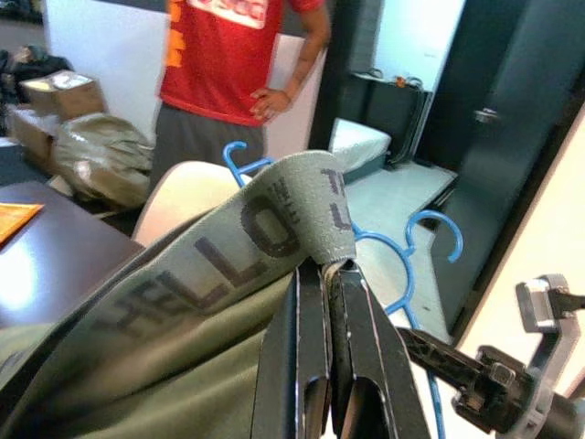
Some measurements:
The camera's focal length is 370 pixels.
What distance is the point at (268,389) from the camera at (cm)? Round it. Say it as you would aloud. Six centimetres
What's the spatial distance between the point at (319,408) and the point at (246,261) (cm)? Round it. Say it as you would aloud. Five centimetres
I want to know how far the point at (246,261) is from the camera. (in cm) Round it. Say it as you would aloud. Eleven centimetres
